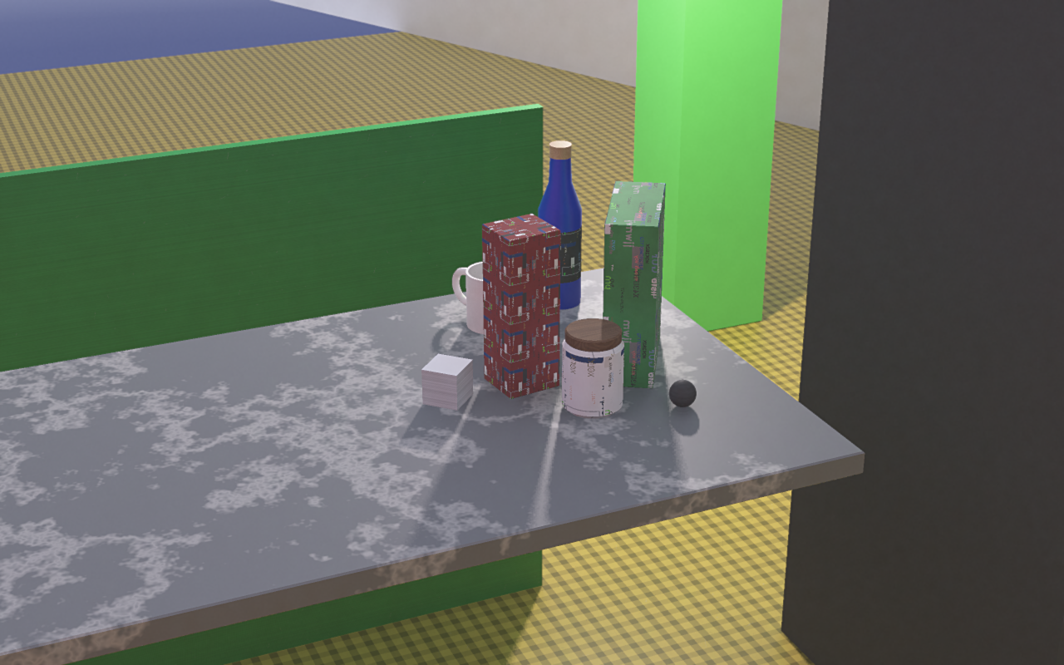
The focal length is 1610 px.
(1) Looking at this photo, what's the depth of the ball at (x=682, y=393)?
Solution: 6.4 feet.
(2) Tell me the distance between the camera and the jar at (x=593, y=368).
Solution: 6.3 feet.
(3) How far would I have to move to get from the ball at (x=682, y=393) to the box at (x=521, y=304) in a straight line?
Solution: 0.7 feet.
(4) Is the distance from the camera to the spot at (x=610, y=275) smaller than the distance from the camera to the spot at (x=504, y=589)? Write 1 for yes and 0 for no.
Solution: 1
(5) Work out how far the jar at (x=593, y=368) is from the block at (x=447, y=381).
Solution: 0.6 feet.
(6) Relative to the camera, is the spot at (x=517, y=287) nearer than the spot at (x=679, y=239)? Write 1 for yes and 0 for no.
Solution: 1
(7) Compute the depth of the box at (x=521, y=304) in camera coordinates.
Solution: 6.4 feet.
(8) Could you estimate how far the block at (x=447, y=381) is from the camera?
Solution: 6.4 feet.
